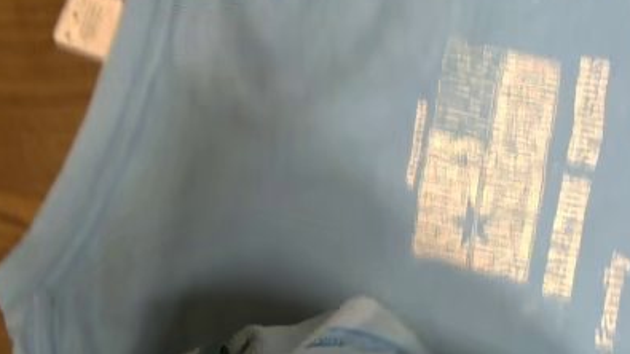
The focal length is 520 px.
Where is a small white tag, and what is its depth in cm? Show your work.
Position in the image: (86, 19)
Edges: (61, 11), (115, 30)
Apparent size = √((115 − 61)² + (30 − 11)²) = 57 px
True size ≈ 2.4 cm
Depth = focal length × true size ÷ apparent size = 520 × 2.4 ÷ 57 = 21.9 cm
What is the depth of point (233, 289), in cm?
21.5
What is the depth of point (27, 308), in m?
0.21
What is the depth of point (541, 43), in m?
0.21
